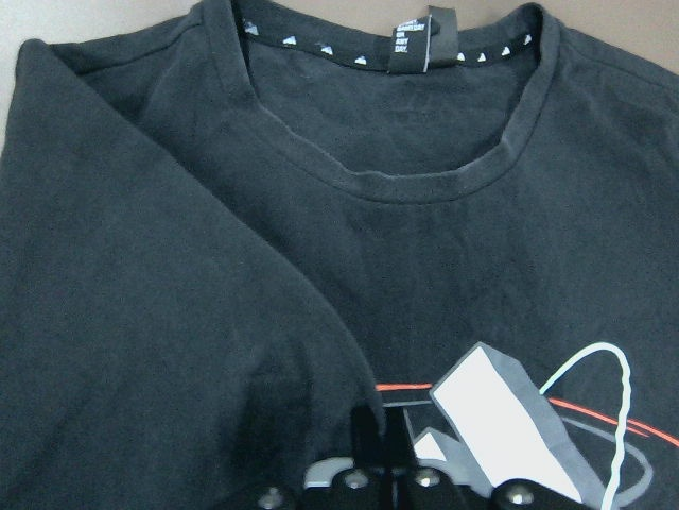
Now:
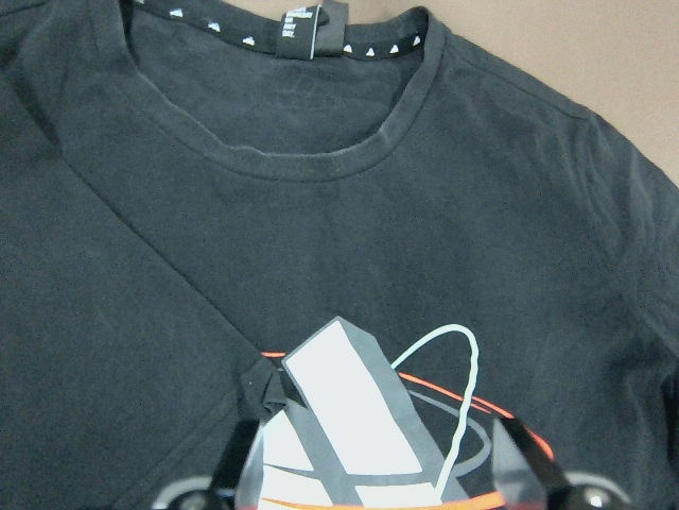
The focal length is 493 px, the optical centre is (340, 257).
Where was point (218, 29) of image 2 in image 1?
[330, 52]
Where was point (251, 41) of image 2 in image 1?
[363, 61]
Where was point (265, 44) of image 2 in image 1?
[377, 61]
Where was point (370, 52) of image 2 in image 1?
[482, 57]
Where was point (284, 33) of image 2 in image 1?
[397, 49]
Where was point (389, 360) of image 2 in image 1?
[537, 385]
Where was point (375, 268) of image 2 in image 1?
[512, 287]
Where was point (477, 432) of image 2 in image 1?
[637, 458]
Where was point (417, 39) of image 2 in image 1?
[528, 38]
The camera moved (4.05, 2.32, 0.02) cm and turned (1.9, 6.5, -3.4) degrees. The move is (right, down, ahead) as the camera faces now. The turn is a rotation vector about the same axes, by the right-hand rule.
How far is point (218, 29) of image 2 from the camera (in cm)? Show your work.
Match in image 1: (330, 52)
Lens distortion: small
With the camera's turn undone = (330, 52) rotated by (-1.9, -6.5, 3.4) degrees = (286, 68)
Parallax in x = 286 - 218 = 68 px
Pixels from centre = 286 - 340 = -54 px
Depth = (focal length × move right - pixels from centre × move ahead) / parallax = (493 × 4.05 - (-54) × 0.02) / 68 = (1996.65 - (-1.08)) / 68 = 1997.73 / 68 = 29.4 cm
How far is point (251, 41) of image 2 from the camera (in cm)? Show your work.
Match in image 1: (363, 61)
Lens distortion: small
With the camera's turn undone = (363, 61) rotated by (-1.9, -6.5, 3.4) degrees = (318, 80)
Parallax in x = 318 - 251 = 67 px
Pixels from centre = 318 - 340 = -22 px
Depth = (focal length × move right - pixels from centre × move ahead) / parallax = (493 × 4.05 - (-22) × 0.02) / 67 = (1996.65 - (-0.44)) / 67 = 1997.09 / 67 = 29.8 cm
